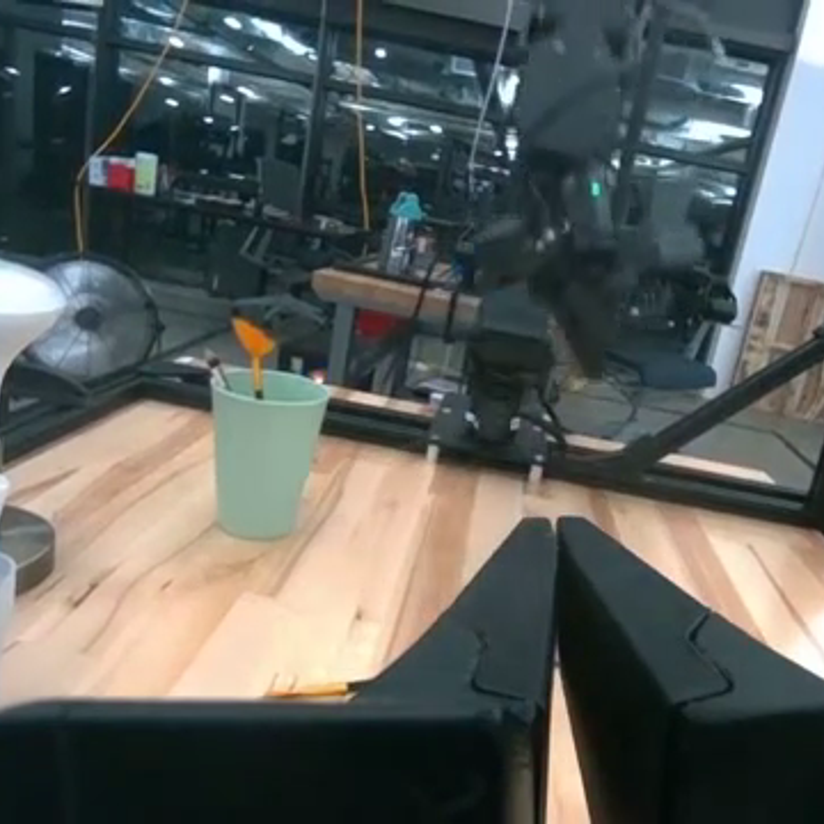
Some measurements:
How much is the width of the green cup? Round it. Roughly 0.07 meters.
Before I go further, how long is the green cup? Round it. That's around 0.12 meters.
